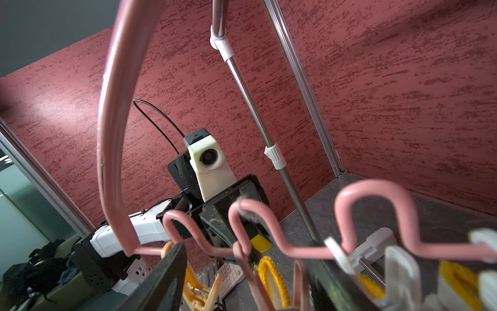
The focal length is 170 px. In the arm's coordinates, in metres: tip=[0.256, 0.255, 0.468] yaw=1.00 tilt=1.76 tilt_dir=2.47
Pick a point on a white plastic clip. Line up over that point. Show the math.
White plastic clip: pixel (273, 152)
Spot straight below the gripper: (246, 251)
Error right in the image ≈ 0.041 m
Error up in the image ≈ 0.284 m
Image right, in the arm's axes = (cos(yaw), sin(yaw)) = (cos(1.00), sin(1.00)) = (0.540, 0.841)
Image up, in the arm's axes = (-sin(yaw), cos(yaw)) = (-0.841, 0.540)
Move = error right * image right + error up * image up = 0.041 * (0.540, 0.841) + 0.284 * (-0.841, 0.540) = (-0.217, 0.188) m
Target = tip + move = (0.256, 0.255) + (-0.217, 0.188) = (0.039, 0.443) m
Length of the move = sqrt((-0.217)^2 + 0.188^2) = 0.287 m
Already lined up (within 0.02 m)? 0.287 >= 0.02, so no
